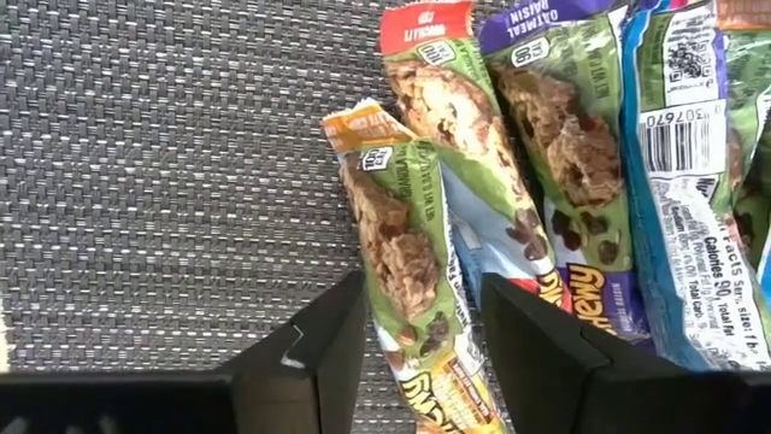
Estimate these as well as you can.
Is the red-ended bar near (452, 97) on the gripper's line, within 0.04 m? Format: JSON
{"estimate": false}
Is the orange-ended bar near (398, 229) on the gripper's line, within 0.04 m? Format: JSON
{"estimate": true}
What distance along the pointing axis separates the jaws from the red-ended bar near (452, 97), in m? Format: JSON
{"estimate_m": 0.017}
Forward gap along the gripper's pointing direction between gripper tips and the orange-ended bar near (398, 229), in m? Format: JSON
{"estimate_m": 0.006}
